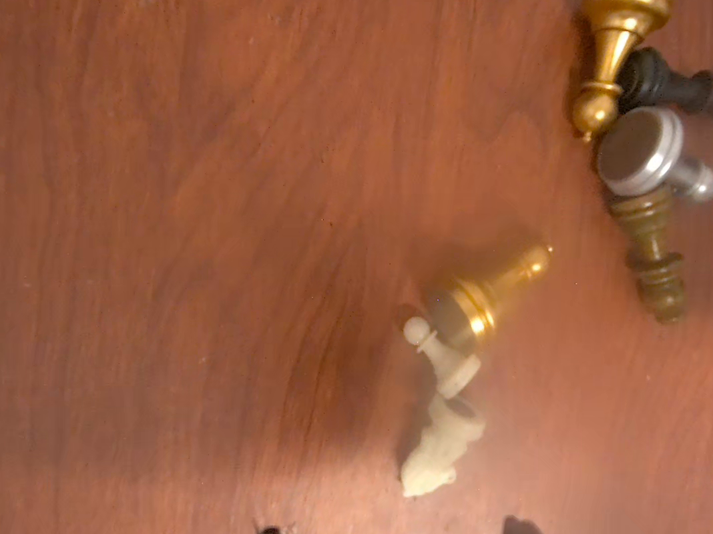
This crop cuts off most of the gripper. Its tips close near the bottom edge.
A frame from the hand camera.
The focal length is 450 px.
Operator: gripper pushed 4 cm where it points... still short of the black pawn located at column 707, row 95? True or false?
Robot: true
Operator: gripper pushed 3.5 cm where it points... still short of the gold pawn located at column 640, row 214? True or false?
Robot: true
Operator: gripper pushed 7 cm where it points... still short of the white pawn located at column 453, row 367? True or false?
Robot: false
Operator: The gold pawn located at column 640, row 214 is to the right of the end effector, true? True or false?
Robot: true
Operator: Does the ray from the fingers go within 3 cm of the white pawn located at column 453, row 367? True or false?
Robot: true
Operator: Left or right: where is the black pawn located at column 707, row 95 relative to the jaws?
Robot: right
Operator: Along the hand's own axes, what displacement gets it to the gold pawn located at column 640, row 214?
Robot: right 7.5 cm, up 4.1 cm, forward 7.3 cm
